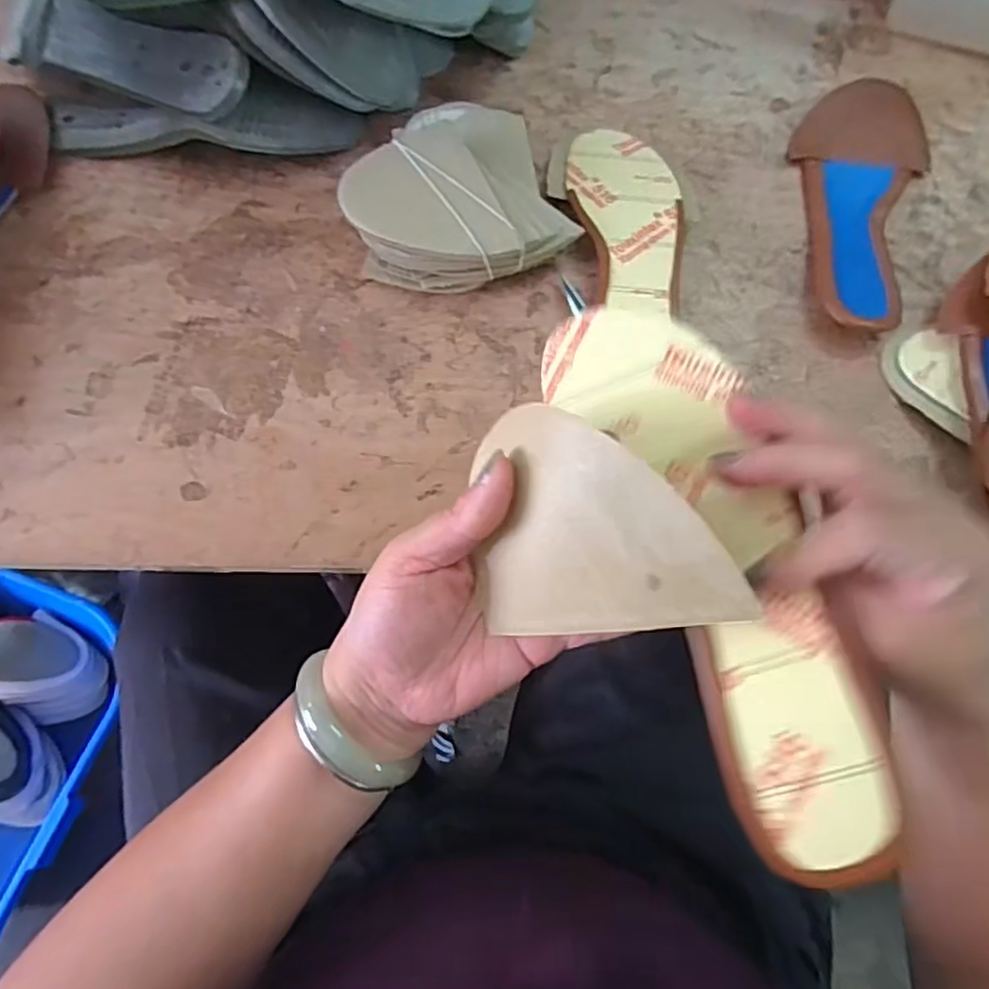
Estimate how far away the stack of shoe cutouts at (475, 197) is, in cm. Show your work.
Endpoints: (340, 210), (529, 139)
Actual span ~ 13.7 cm
Apparent span = sqrt((529 - 340)**2 + (210 - 139)**2) = 202 px
Focal length ~ 640 px
Distance = focal length * actual span / apparent span = 640 * 13.7 / 202 = 43.4 cm
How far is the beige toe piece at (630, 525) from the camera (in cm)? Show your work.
Endpoints: (479, 600), (758, 600)
Actual span ~ 10.4 cm
Apparent span = 758 - 479 = 279 px
Distance = focal length * actual span / apparent span = 640 * 10.4 / 279 = 23.9 cm
